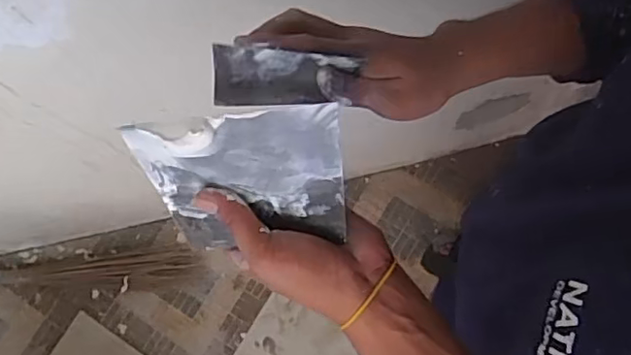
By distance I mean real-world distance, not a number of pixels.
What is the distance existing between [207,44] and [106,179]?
545 millimetres

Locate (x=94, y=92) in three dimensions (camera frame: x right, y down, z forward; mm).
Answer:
(-302, -116, 819)

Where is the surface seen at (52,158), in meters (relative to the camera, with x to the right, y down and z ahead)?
(-0.455, -0.033, 1.039)

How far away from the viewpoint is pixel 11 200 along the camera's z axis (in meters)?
1.20

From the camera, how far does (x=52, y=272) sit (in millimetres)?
1510

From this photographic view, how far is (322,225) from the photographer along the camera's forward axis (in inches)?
15.03

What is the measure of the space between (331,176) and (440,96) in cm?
10.6

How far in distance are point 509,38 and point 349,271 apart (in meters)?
0.21

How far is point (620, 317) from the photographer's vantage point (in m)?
0.26

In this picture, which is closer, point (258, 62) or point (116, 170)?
point (258, 62)

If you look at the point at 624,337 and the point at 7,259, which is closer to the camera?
the point at 624,337

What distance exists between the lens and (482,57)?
427 millimetres

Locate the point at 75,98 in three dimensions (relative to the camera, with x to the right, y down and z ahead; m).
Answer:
(-0.330, -0.109, 0.823)

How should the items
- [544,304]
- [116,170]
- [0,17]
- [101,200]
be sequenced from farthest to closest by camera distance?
[101,200] > [116,170] > [0,17] > [544,304]

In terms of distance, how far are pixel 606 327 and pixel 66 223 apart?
55.61 inches

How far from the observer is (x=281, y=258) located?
36.8cm

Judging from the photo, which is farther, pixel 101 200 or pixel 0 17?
pixel 101 200

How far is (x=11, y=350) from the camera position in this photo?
1.52m

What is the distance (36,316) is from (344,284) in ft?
4.59

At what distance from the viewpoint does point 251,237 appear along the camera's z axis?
1.222 ft

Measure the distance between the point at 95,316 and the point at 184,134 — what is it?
1.30 m

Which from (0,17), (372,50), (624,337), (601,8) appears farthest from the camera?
(0,17)

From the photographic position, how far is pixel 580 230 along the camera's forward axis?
11.95 inches
